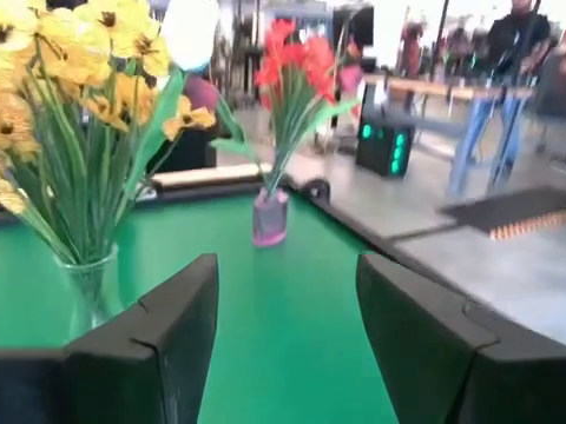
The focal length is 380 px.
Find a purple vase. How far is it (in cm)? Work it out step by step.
Pixel: (270, 206)
Edges: (268, 245), (271, 195)
Size in pixels = √((271 − 268)² + (245 − 195)²) = 50 px
Physical size ≈ 8.0 cm
Depth = focal length × physical size ÷ size in pixels = 380 × 8.0 ÷ 50 = 60.8 cm
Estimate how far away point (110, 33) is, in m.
0.23
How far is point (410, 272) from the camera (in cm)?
8.9
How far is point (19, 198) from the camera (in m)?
0.26
